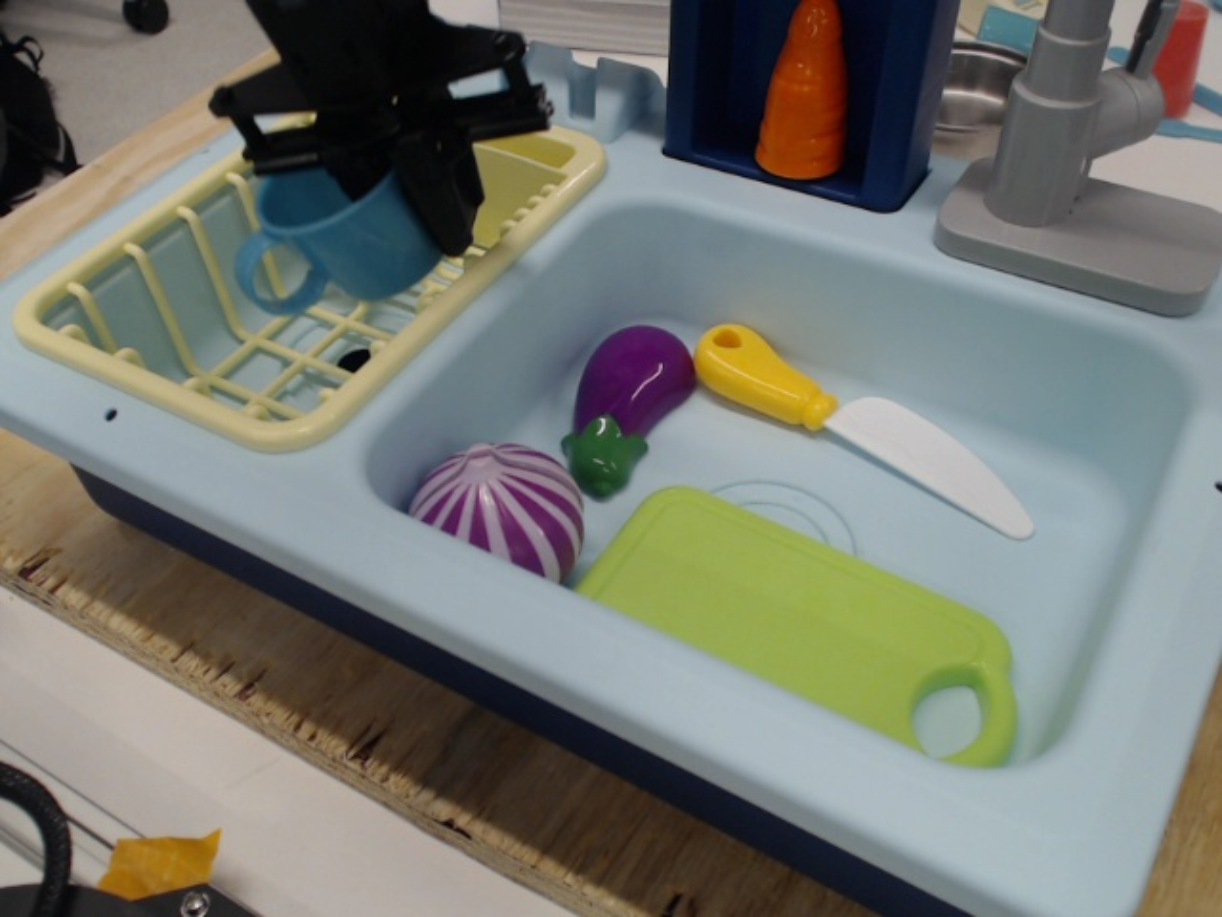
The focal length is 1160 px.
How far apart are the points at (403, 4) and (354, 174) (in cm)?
5.2
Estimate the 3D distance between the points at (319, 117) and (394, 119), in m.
0.023
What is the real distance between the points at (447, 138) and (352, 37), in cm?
4.4
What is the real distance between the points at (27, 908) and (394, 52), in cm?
24.2
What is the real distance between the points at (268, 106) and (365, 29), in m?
0.046
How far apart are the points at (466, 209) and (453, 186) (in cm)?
1.2
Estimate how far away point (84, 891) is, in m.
0.271
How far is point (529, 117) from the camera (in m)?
0.343
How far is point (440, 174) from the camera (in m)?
0.354
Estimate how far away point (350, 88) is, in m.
0.334
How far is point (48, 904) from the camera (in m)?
0.269
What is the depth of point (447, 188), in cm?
35.9
